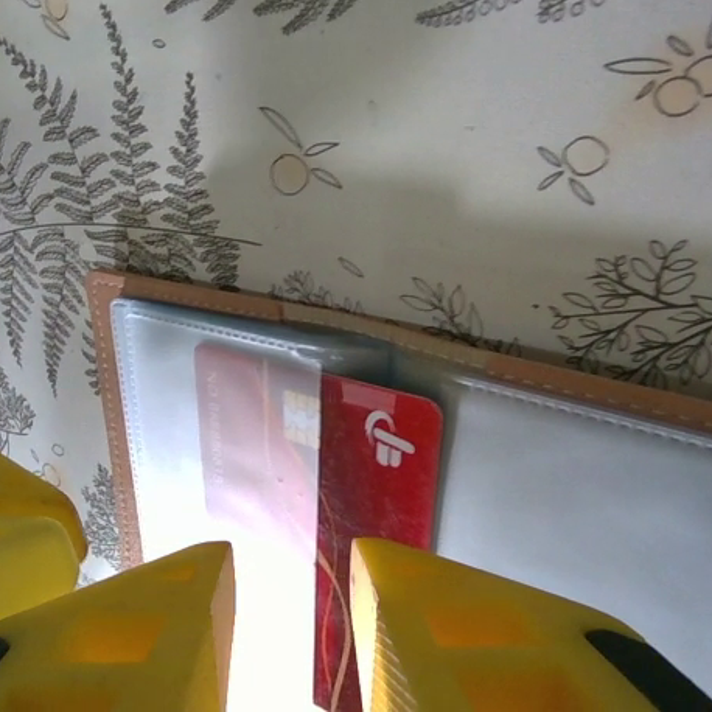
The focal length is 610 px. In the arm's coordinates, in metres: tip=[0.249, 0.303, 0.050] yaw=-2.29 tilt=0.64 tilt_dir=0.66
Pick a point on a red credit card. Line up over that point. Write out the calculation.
Red credit card: at (380, 446)
Where the gripper would land: (368, 498)
Error right in the picture ~ 0.002 m
Error up in the picture ~ 0.011 m
Picture right, in the arm's axes = (cos(yaw), sin(yaw)) = (cos(-2.29), sin(-2.29)) = (-0.659, -0.752)
Picture up, in the arm's axes = (-sin(yaw), cos(yaw)) = (0.752, -0.659)
Move = error right * picture right + error up * picture up = 0.002 * (-0.659, -0.752) + 0.011 * (0.752, -0.659) = (0.007, -0.009) m
New position = tip + move = (0.249, 0.303) + (0.007, -0.009) = (0.256, 0.294) m
Distance to move = sqrt(0.007**2 + (-0.009)**2) = 0.011 m
Lined up to begin with (within 0.02 m)? 0.011 < 0.02, so yes
